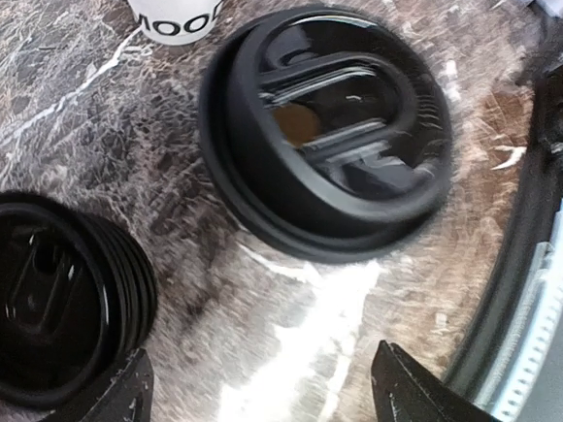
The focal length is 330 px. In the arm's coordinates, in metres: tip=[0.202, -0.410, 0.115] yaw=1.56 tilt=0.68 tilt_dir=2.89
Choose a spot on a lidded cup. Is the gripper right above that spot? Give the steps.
Lidded cup: pixel (326, 131)
Going straight down, the gripper lands at: (231, 320)
Gap right in the picture ≈ 0.012 m
Gap up in the picture ≈ 0.065 m
Picture right, in the arm's axes = (cos(yaw), sin(yaw)) = (cos(1.56), sin(1.56)) = (0.011, 1.000)
Picture up, in the arm's axes = (-sin(yaw), cos(yaw)) = (-1.000, 0.011)
Move = gap right · picture right + gap up · picture up = 0.012 · (0.011, 1.000) + 0.065 · (-1.000, 0.011) = (-0.065, 0.013) m
Target = tip + move = (0.202, -0.410) + (-0.065, 0.013) = (0.137, -0.397) m
Distance to move = √((-0.065)² + 0.013²) = 0.066 m
Lined up (within 0.02 m)? 0.066 ≥ 0.02, so no
